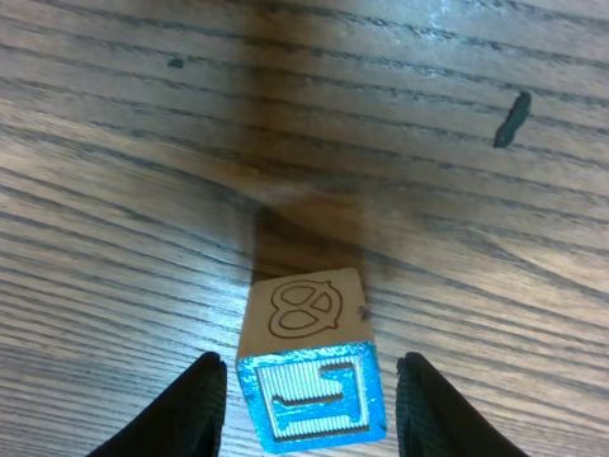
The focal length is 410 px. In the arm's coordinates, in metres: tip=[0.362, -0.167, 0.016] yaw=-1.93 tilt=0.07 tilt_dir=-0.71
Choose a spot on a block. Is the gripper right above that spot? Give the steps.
Block: at (308, 373)
Spot straight below the gripper: (302, 375)
Error right in the picture ≈ 0.001 m
Error up in the picture ≈ 0.005 m
Picture right, in the arm's axes = (cos(yaw), sin(yaw)) = (cos(-1.93), sin(-1.93)) = (-0.352, -0.936)
Picture up, in the arm's axes = (-sin(yaw), cos(yaw)) = (0.936, -0.352)
Move = error right × picture right + error up × picture up = 0.001 × (-0.352, -0.936) + 0.005 × (0.936, -0.352) = (0.004, -0.003) m
New position = tip + move = (0.362, -0.167) + (0.004, -0.003) = (0.366, -0.170) m
Distance to move = √(0.004² + (-0.003)²) = 0.005 m
Lined up (within 0.02 m)? 0.005 < 0.02, so yes
